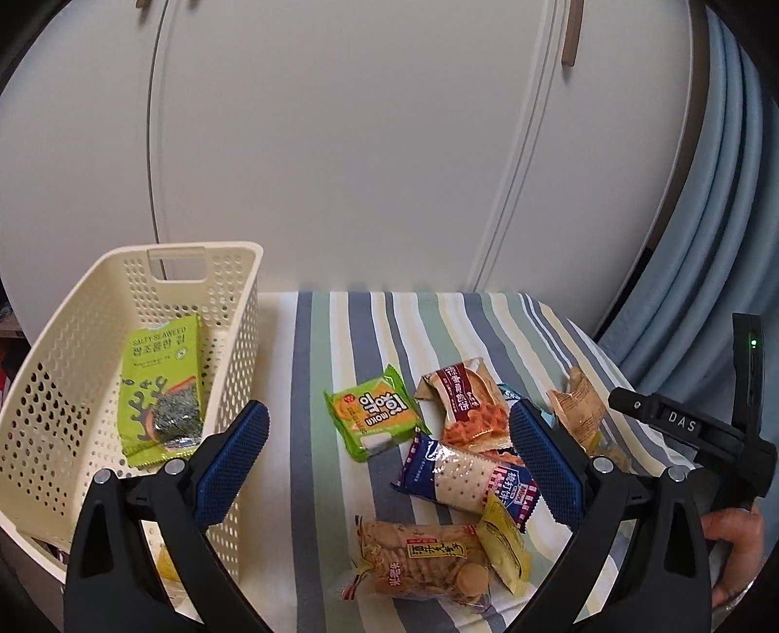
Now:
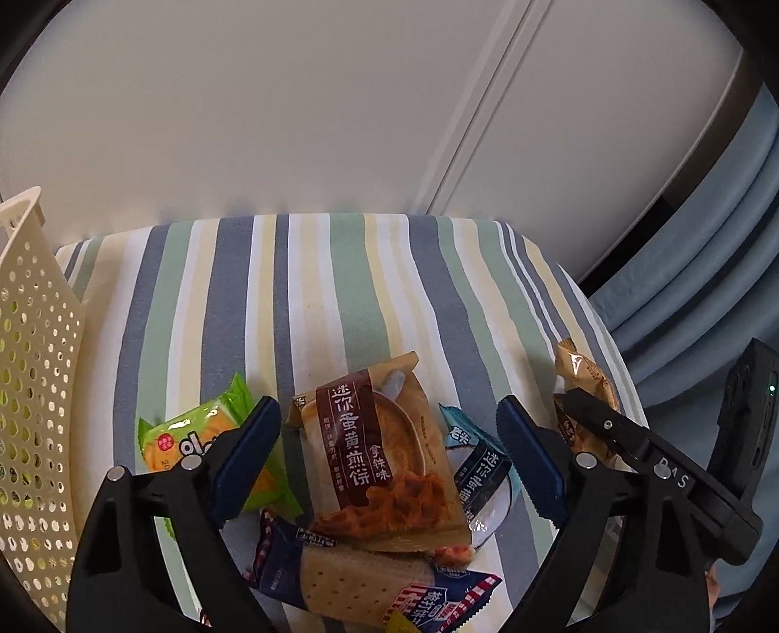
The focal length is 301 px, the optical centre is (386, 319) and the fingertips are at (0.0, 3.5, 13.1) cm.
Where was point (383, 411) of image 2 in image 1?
[470, 377]
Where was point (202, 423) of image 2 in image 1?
[372, 388]
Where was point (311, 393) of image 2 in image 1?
[433, 372]
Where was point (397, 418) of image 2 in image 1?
[478, 380]
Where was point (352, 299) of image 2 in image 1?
[437, 339]
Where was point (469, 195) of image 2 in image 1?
[498, 277]
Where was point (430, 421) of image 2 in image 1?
[494, 385]
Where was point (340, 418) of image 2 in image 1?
[451, 378]
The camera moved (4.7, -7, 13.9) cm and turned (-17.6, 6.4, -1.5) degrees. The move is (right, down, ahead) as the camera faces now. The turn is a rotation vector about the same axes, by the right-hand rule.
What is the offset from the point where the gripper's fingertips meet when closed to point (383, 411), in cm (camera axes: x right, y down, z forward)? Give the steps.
In image 1: (470, 377)
Lens distortion: small
With the camera's turn undone = (470, 377) rotated by (17.6, -6.4, 1.5) degrees = (433, 285)
Disparity in y = 285 - 411 = -126 px
Pixels from centre = 285 - 319 = -34 px
Depth = (focal length * move down - pixels from centre * move ahead) / disparity = (301 * (-7) - (-34) * 13.9) / (-126) = (-2107 - (-472.6)) / (-126) = -1634.4 / (-126) = 13.0 cm
Right of the camera = (x - centre x) * depth / focal length = (383 - 386) * 13.0 / 301 = -0.1 cm
Down from the camera = (y - centre y) * depth / focal length = (411 - 319) * 13.0 / 301 = 4.0 cm
From the fingertips = (right, down, depth) - fingertips = (-0.1, 4.0, 13.0) - (0.0, 3.5, 13.1) = (-0.1, 0.5, -0.1) cm
Between the fingers? yes
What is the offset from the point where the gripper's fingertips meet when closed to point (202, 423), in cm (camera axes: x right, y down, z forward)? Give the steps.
In image 1: (372, 388)
Lens distortion: too large to triangulate
Depth by eye ~ 11.6 cm
Right of the camera ~ -8.6 cm
Down from the camera ~ 4.9 cm
From the fingertips = (right, down, depth) - fingertips = (-8.6, 4.9, 11.6) - (0.0, 3.5, 13.1) = (-8.6, 1.4, -1.5) cm
Between the fingers? no
